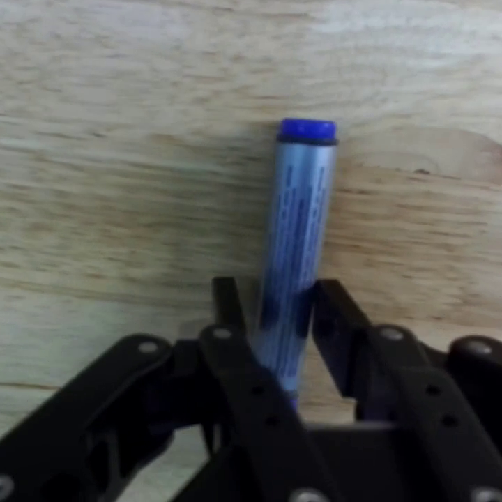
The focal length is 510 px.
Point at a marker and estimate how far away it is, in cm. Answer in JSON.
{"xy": [306, 137], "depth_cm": 14.9}
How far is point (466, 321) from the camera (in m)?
0.185
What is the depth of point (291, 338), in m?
0.167
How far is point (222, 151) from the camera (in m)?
0.168
